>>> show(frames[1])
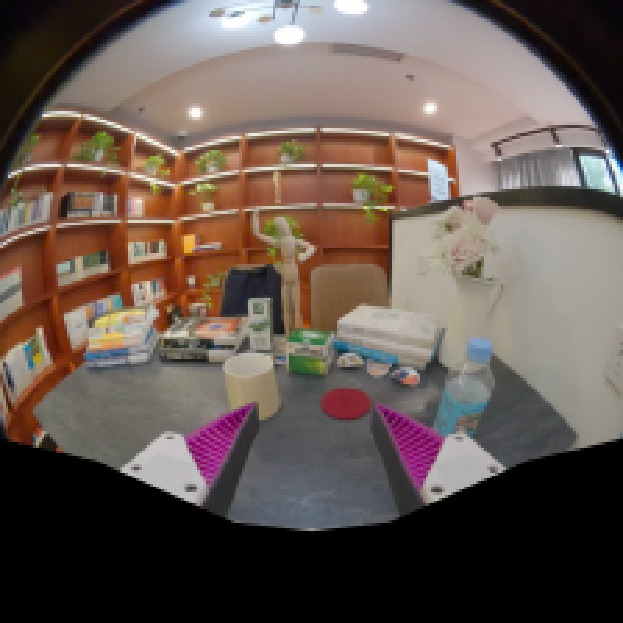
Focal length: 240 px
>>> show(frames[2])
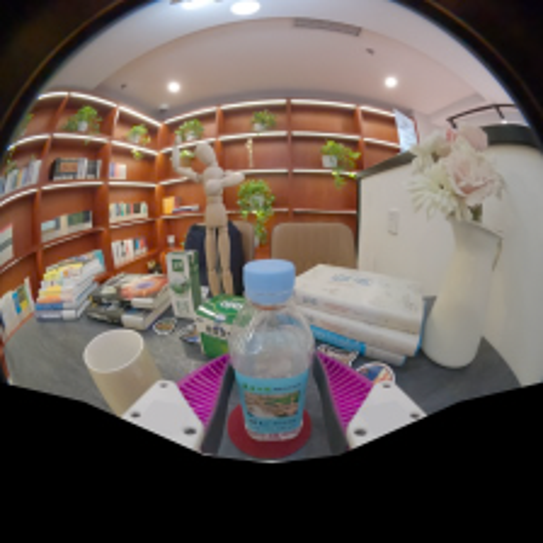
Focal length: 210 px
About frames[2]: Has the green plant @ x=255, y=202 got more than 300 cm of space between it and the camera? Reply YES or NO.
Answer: NO
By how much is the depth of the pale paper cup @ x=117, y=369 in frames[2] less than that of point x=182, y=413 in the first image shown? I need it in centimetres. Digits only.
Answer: 23
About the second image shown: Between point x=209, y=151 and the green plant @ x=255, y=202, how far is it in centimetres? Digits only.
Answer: 191
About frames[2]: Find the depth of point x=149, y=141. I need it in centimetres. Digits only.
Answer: 171
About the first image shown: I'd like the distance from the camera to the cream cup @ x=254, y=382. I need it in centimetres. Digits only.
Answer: 34
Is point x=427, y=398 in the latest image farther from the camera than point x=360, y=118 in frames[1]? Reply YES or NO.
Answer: NO
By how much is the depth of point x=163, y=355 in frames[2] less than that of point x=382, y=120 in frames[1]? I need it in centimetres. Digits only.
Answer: 168
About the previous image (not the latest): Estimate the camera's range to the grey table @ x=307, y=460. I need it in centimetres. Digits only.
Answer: 28
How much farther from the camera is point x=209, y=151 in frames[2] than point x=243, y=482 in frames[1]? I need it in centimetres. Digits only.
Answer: 6
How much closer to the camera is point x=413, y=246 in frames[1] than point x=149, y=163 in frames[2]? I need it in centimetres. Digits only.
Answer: 105
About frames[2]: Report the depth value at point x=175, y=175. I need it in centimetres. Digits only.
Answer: 227
